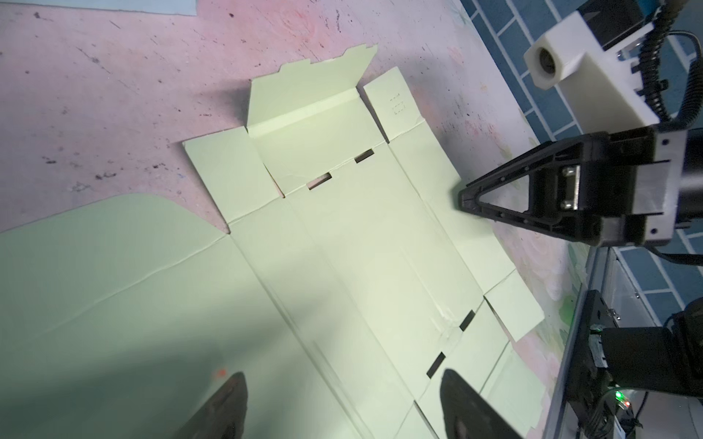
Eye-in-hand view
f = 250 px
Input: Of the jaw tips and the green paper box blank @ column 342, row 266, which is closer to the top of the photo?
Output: the green paper box blank @ column 342, row 266
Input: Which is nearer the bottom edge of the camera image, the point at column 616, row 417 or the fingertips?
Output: the point at column 616, row 417
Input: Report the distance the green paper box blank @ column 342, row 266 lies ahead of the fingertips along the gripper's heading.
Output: about 0.077 metres
